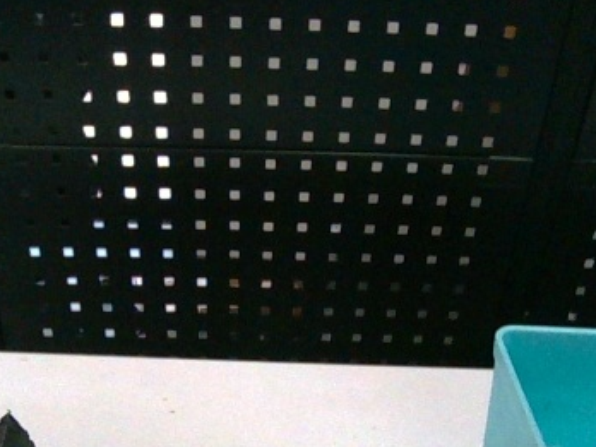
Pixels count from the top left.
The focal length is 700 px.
Q: quick check: the surface at x=262, y=406 or the surface at x=509, y=274 closer to cam? Answer in a sentence.
A: Of the surface at x=262, y=406 and the surface at x=509, y=274, nearest the camera position is the surface at x=262, y=406.
Q: From where the camera is, is the surface at x=297, y=245 the more distant one compared to the surface at x=250, y=423? (yes/no)
A: Yes
Q: Could you estimate how far the surface at x=153, y=435 is from the camera? Answer in a sentence.
A: The surface at x=153, y=435 appears at a camera distance of 44.3 cm.
Q: Tell me how far into the scene the surface at x=141, y=197 sits, measured from the camera. Answer in a sentence.
A: The depth of the surface at x=141, y=197 is 73.9 cm.
